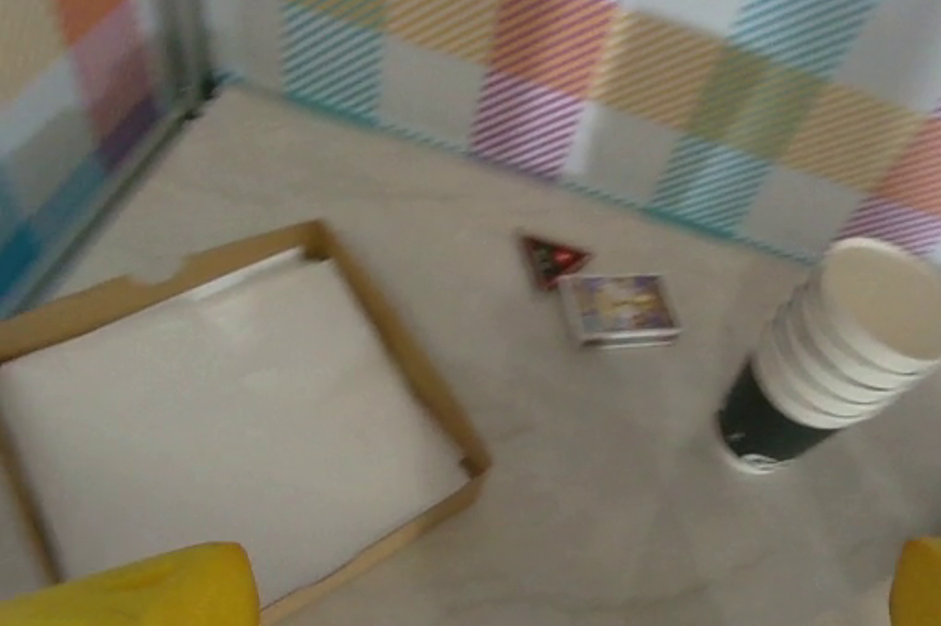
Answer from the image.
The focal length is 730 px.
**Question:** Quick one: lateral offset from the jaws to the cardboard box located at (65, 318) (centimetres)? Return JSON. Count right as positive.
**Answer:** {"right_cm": -29.1}

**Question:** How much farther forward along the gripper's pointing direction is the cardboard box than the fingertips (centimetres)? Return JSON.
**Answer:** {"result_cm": 30.5}

